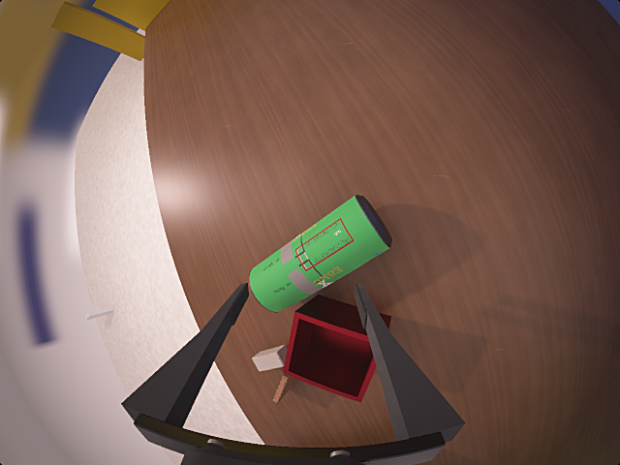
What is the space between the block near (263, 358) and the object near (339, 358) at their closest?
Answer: 0.023 metres
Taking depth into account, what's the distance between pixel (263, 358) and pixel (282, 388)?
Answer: 0.043 metres
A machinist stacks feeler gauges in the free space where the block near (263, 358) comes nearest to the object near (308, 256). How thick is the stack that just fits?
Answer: 0.056 metres
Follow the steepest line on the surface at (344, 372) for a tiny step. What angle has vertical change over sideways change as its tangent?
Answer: 90°
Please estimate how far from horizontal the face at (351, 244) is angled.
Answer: 17°
